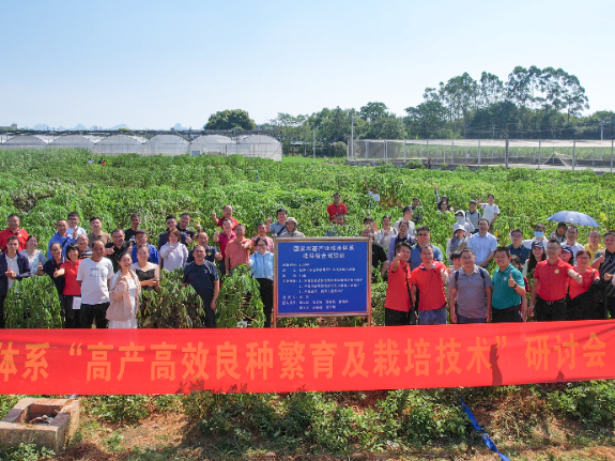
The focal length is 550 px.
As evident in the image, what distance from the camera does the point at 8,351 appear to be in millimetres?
5378

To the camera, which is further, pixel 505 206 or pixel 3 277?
pixel 505 206

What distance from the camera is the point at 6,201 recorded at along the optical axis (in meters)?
15.2

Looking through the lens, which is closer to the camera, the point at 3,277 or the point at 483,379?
the point at 483,379

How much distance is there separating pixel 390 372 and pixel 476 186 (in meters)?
15.8

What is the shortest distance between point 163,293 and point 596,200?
1475 centimetres

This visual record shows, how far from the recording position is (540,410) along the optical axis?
5776 mm

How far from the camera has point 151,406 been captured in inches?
229

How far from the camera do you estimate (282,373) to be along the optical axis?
5.51 m

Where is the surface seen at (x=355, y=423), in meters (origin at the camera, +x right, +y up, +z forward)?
(0.47, -1.89, 5.34)

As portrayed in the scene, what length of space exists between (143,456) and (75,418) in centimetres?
85

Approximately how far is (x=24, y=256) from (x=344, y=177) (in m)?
16.8

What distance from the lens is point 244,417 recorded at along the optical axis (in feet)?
17.8

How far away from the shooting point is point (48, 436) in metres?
4.89

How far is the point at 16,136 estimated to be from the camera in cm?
5532

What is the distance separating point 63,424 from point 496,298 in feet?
15.9

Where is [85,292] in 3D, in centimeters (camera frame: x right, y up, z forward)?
(-267, -74, 652)

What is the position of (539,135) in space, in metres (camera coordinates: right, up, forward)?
(32.92, 13.50, 77.57)

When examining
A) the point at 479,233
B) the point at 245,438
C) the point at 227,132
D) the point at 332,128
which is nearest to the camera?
the point at 245,438

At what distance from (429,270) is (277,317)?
6.12 ft

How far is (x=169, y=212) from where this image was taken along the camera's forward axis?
14.6m

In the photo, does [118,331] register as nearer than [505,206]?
Yes

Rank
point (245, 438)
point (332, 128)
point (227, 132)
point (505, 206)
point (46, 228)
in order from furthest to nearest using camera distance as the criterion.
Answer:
point (332, 128), point (227, 132), point (505, 206), point (46, 228), point (245, 438)
